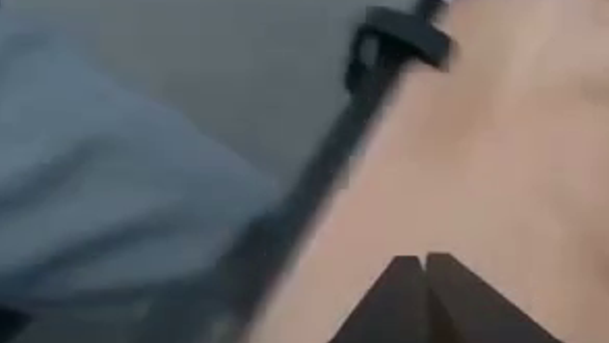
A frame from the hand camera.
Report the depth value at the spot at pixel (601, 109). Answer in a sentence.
The spot at pixel (601, 109) has a depth from the camera of 406 millimeters.

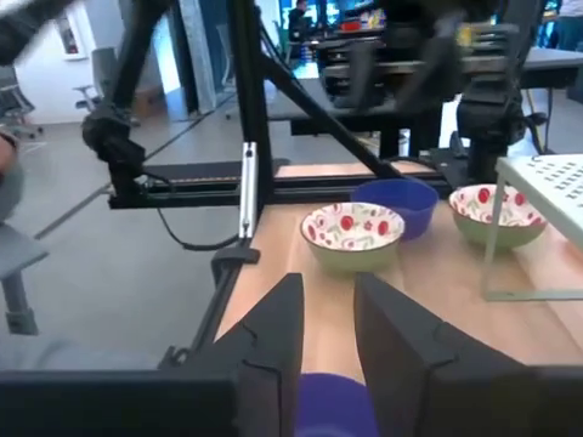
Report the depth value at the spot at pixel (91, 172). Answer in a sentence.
The spot at pixel (91, 172) has a depth from the camera of 3723 millimeters.

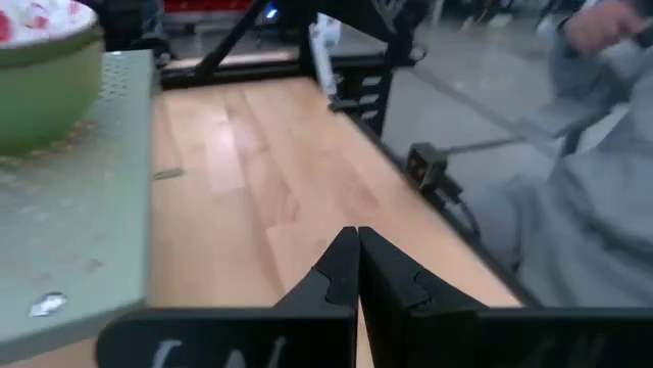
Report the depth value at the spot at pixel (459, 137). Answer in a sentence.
The spot at pixel (459, 137) has a depth from the camera of 2286 millimeters.

